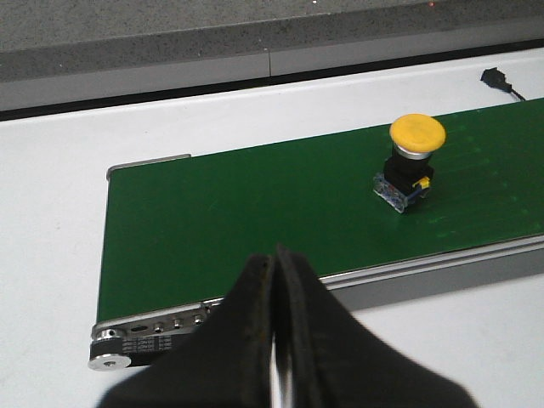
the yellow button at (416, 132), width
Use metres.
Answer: About 0.036 m.
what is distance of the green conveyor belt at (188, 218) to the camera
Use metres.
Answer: About 0.353 m.
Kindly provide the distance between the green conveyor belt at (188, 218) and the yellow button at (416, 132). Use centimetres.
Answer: About 19.4 cm.
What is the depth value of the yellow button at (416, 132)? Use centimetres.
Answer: About 29.4 cm.
